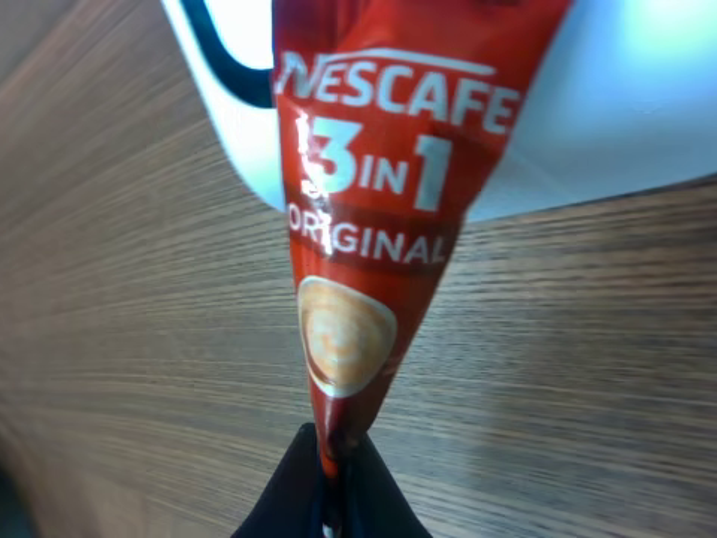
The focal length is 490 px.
Which is nearest the camera out of the spot at pixel column 507, row 304 and the spot at pixel column 413, row 377? Reply in plain English.
Going with the spot at pixel column 507, row 304.
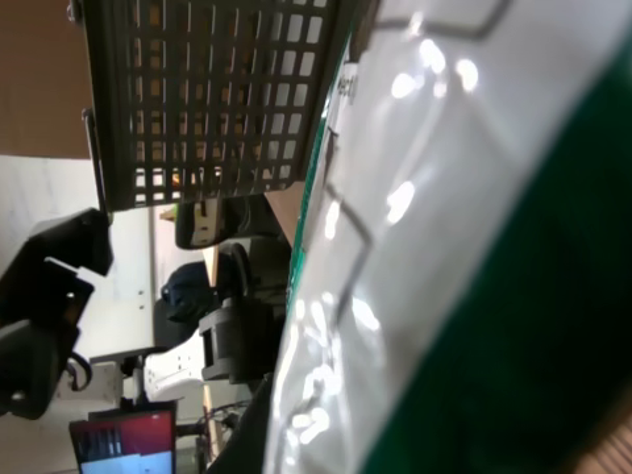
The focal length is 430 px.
Which is nearest the camera out of the spot at pixel column 116, row 117 and the spot at pixel column 220, row 265? Reply in plain English.
Going with the spot at pixel column 116, row 117.
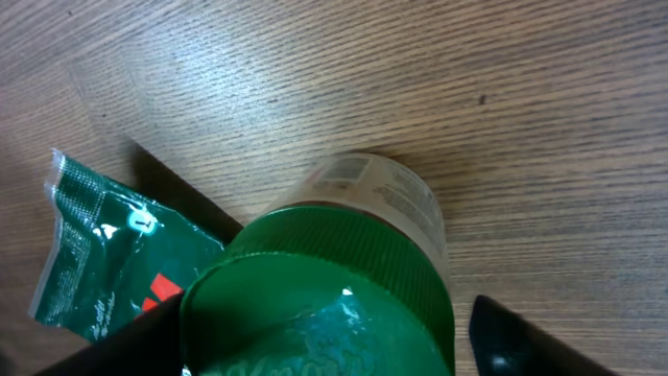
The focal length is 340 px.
Which is nearest the camera out of the spot at pixel column 73, row 248 and the spot at pixel column 589, row 27? Reply in plain English.
Going with the spot at pixel column 589, row 27.
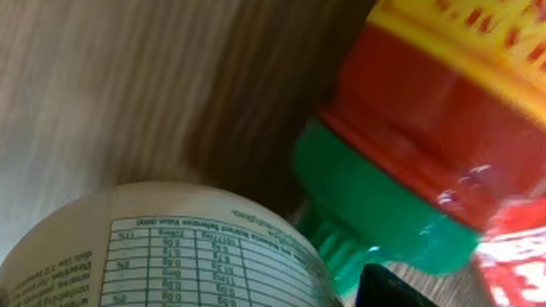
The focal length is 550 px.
Which is nearest the camera out of the spot at pixel column 279, row 0 and the spot at pixel column 242, row 287? Reply in plain English.
Going with the spot at pixel column 242, row 287.
